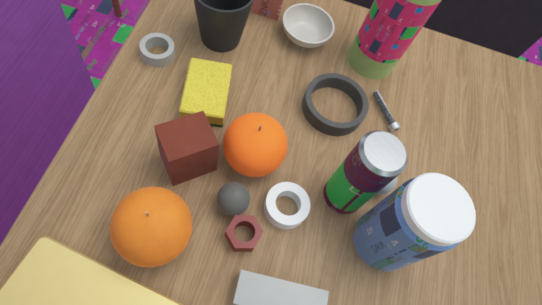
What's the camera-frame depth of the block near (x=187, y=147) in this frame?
42.3 centimetres

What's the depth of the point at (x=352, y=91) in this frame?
57.1 centimetres

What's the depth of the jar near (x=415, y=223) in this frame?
35.3 centimetres

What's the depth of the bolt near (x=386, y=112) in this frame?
56.6 centimetres

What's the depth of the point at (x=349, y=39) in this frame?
63.6 centimetres

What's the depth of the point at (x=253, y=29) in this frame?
61.0 centimetres

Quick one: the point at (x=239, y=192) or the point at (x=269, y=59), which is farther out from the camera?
the point at (x=269, y=59)

